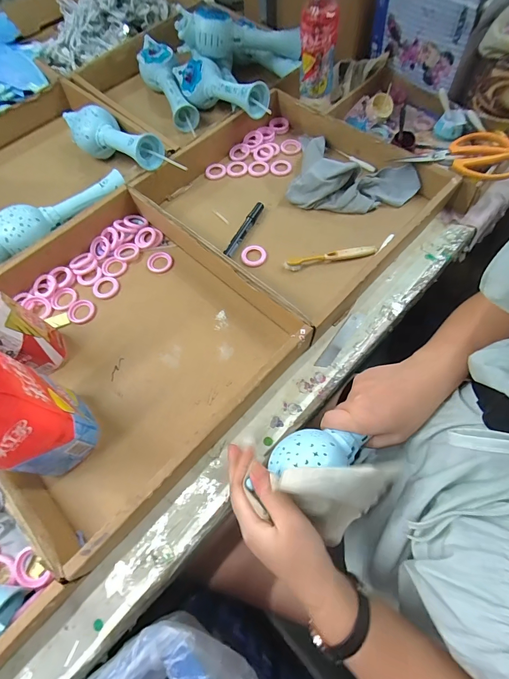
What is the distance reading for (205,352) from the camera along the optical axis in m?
0.435

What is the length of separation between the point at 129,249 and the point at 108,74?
0.438 meters

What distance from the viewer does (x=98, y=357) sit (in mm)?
440

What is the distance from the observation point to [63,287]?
485mm

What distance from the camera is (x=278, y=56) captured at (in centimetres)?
64.5

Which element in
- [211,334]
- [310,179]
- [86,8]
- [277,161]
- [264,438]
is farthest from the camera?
[86,8]

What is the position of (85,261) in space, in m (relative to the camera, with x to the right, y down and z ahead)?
(-0.257, -0.119, 0.499)

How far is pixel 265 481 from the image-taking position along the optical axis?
289 mm

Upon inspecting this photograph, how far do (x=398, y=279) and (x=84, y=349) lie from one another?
17.89 inches

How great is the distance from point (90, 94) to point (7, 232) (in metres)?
0.337

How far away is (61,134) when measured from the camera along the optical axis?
2.048ft

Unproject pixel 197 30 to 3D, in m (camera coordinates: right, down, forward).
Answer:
(-0.099, -0.538, 0.569)

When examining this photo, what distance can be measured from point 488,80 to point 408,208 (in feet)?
0.849

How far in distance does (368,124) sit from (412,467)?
583 millimetres

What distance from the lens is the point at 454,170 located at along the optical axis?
49.6cm

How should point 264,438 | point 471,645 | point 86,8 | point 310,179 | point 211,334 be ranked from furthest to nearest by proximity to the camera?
point 86,8
point 310,179
point 211,334
point 264,438
point 471,645

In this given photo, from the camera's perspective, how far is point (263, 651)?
49.8cm

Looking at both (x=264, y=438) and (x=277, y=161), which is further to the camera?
(x=277, y=161)

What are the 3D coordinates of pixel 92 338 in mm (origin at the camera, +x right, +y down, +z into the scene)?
(-224, -2, 453)

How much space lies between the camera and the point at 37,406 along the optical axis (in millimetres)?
283

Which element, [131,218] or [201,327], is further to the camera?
[131,218]

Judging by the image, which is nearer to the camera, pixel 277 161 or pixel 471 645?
pixel 471 645

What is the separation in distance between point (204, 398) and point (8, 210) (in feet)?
1.289
